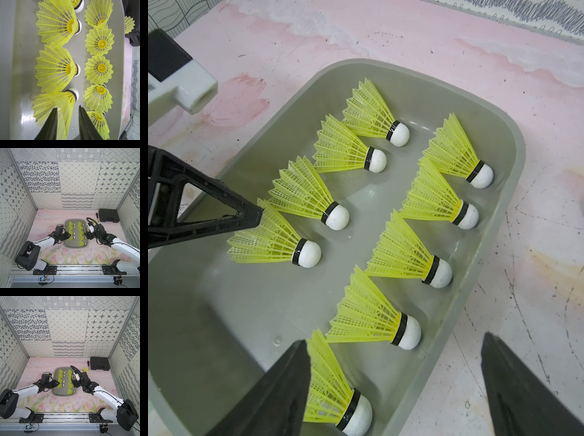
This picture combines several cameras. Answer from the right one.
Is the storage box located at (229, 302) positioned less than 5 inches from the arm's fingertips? No.
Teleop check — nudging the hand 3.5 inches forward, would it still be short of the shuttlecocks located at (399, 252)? Yes.
